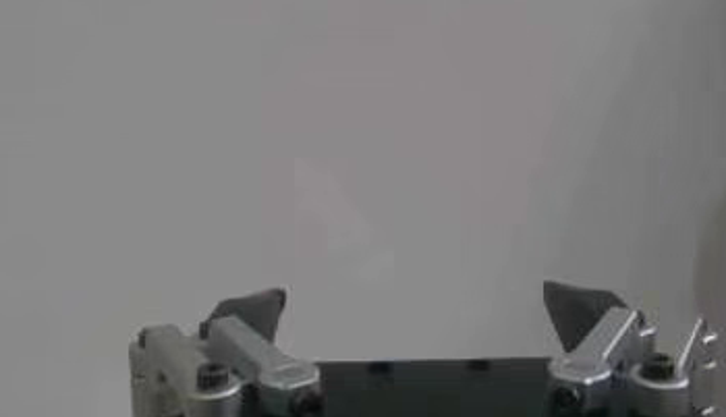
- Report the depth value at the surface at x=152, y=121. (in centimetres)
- Approx. 55.5 centimeters
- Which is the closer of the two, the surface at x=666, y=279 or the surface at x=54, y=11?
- The surface at x=54, y=11
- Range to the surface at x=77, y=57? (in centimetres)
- Approx. 54.1 centimeters
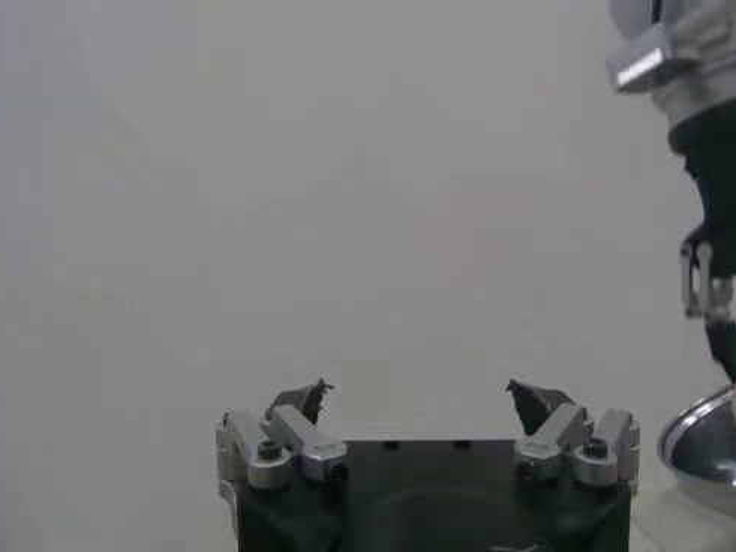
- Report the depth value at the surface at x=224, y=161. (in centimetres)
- Approx. 66.3 centimeters
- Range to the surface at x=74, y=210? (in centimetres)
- Approx. 66.1 centimeters
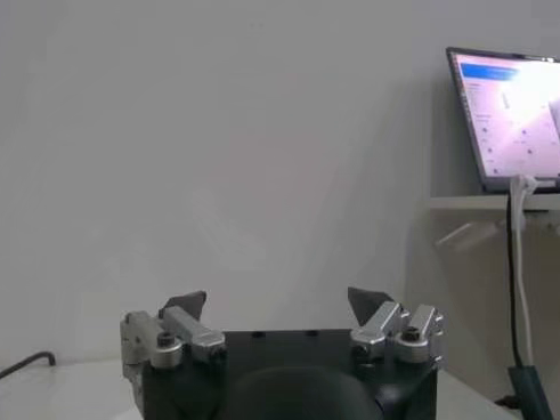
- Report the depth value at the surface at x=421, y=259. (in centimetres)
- Approx. 68.0 centimeters
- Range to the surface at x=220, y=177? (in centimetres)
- Approx. 56.9 centimeters
